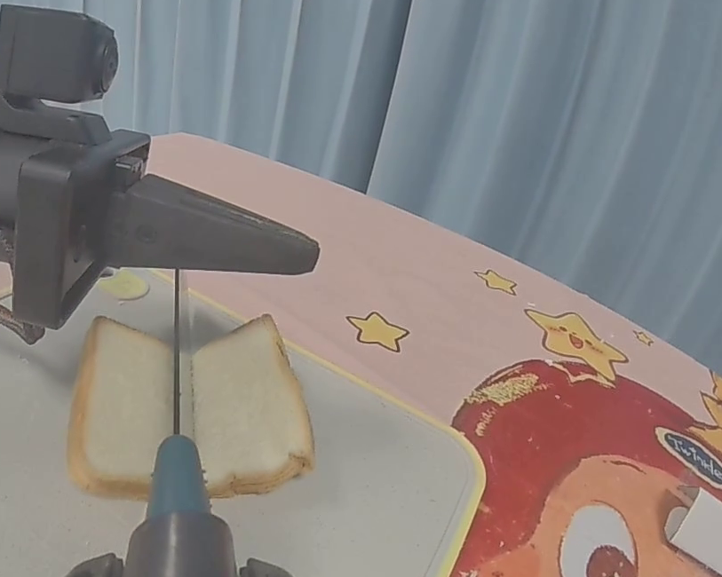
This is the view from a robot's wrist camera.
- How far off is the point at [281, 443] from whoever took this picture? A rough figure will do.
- Around 7 inches.
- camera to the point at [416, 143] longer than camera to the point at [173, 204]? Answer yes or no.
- Yes.
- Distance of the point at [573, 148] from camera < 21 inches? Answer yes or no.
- No.
